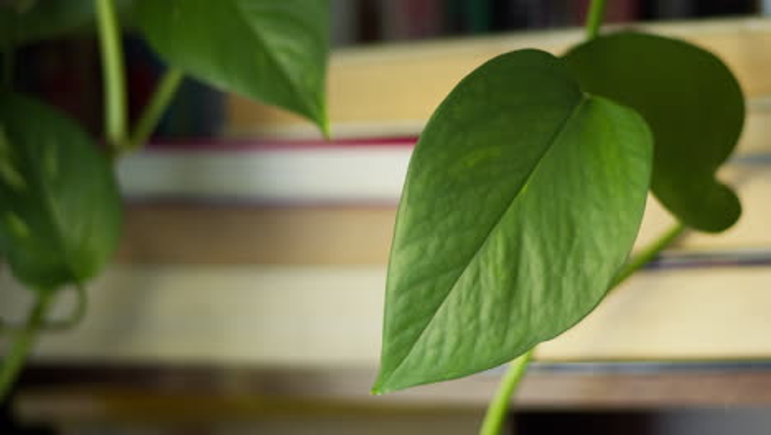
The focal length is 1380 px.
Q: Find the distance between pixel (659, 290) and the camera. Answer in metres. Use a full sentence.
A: The depth at pixel (659, 290) is 0.415 m.
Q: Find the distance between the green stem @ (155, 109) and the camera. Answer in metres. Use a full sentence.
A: The depth at the green stem @ (155, 109) is 0.489 m.
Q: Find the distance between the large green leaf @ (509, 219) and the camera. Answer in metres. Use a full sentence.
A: The depth at the large green leaf @ (509, 219) is 0.313 m.
